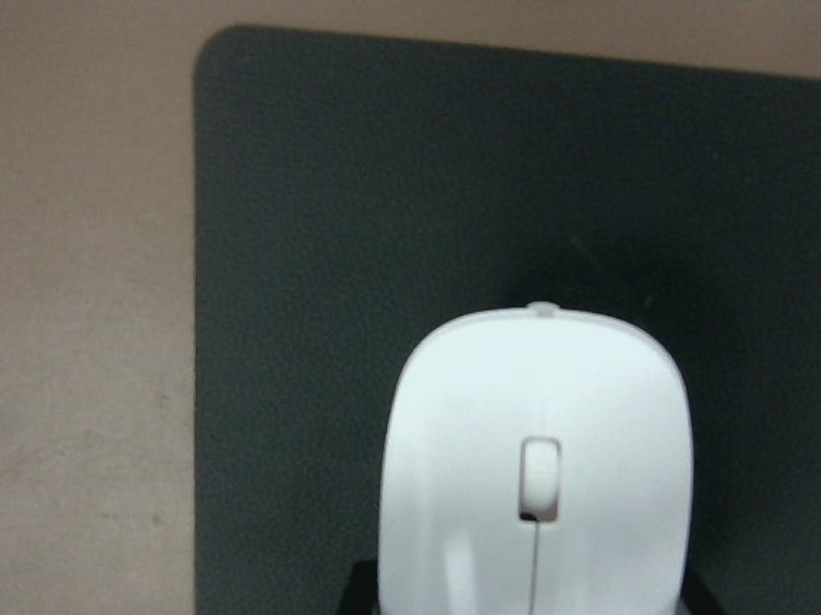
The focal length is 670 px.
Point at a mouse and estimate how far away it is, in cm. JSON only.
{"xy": [534, 493], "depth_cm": 13.7}
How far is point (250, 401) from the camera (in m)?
0.161
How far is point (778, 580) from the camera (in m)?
0.172
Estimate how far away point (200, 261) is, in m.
0.154
